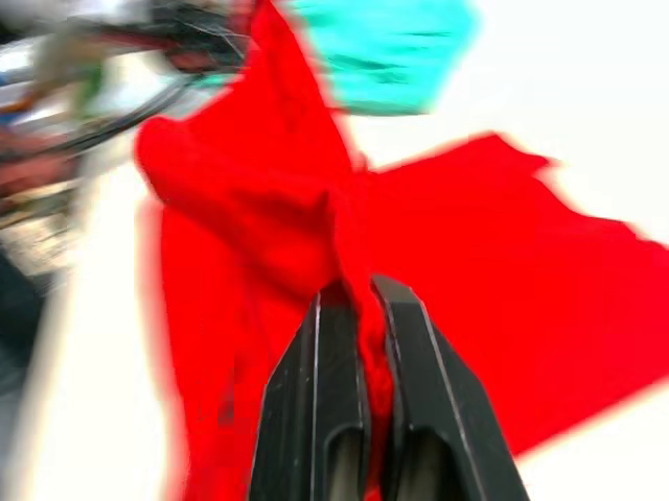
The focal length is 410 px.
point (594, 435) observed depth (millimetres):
159
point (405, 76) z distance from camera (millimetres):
386
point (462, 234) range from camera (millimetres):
238
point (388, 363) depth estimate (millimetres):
63
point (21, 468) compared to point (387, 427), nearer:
point (387, 427)
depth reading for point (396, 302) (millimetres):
72
